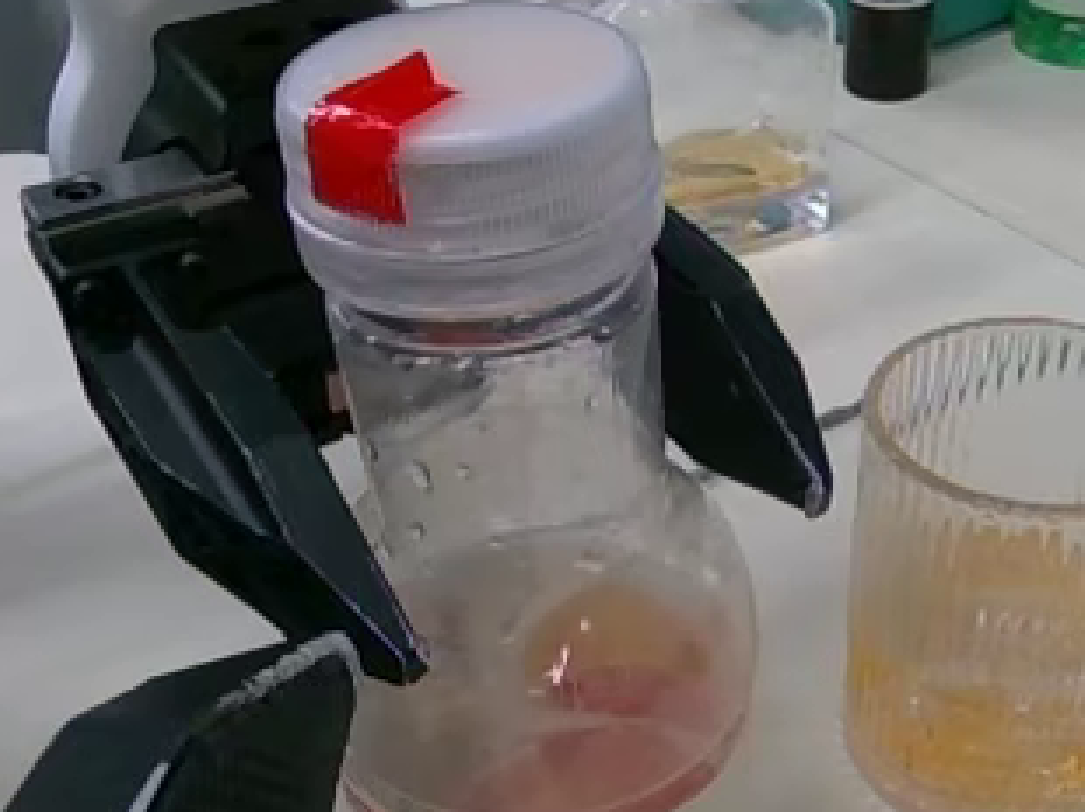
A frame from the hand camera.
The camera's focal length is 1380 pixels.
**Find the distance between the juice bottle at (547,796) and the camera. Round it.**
17 centimetres

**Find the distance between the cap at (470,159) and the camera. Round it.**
13 centimetres

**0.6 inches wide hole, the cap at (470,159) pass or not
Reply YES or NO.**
NO

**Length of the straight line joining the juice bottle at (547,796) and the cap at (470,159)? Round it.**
8 centimetres

